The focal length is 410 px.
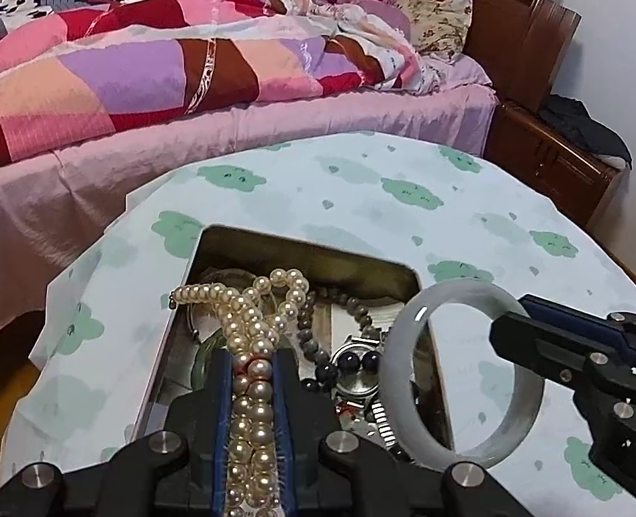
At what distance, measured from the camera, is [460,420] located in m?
0.248

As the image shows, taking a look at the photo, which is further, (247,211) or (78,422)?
(247,211)

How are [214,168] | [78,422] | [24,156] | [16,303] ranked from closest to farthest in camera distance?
[78,422] < [214,168] < [24,156] < [16,303]

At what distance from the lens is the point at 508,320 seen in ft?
0.476

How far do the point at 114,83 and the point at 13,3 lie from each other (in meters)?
1.232

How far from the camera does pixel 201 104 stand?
0.798m

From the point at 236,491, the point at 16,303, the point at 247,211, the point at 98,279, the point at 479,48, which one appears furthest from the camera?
the point at 479,48

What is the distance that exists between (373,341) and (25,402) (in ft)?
0.781

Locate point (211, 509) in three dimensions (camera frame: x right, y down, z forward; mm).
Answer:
(-18, 46, 64)

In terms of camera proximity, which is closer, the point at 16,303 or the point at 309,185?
the point at 309,185

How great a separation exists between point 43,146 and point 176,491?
2.423ft

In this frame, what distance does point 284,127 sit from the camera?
90.2 cm

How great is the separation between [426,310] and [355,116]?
37.87 inches

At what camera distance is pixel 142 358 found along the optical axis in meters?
0.222

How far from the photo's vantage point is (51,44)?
71.0 centimetres

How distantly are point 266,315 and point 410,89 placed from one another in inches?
48.67

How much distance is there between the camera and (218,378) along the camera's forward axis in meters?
0.099

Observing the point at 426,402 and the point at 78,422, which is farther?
the point at 426,402

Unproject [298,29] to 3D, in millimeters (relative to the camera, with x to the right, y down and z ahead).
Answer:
(-36, -687, 1113)

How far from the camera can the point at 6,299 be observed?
0.627m

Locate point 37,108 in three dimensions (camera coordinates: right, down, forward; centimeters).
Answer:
(-49.0, -27.3, 57.7)

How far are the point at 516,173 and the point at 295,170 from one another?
1336 mm

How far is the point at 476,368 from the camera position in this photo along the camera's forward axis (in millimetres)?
284
